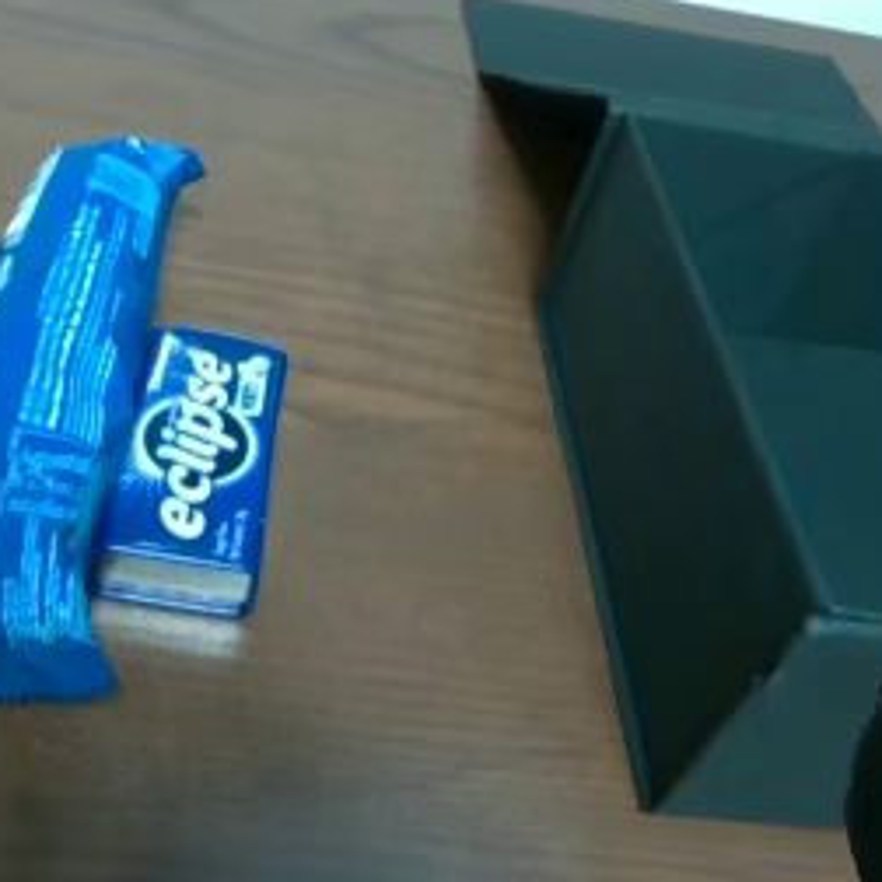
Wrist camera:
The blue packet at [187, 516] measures 3.5 cm across.
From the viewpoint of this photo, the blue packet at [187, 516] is 27.1 cm away.
